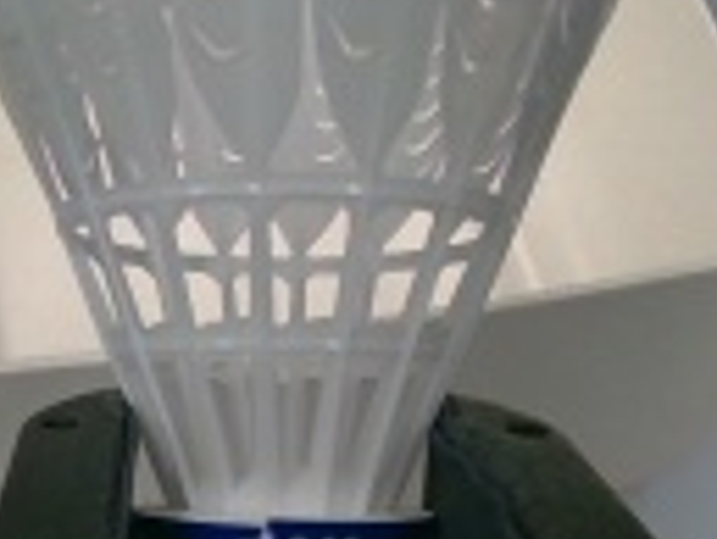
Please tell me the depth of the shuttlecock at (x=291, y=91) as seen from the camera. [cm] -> ~8.2 cm.
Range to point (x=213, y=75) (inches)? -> ~3.2 in.
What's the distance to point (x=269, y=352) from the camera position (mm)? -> ~87 mm.
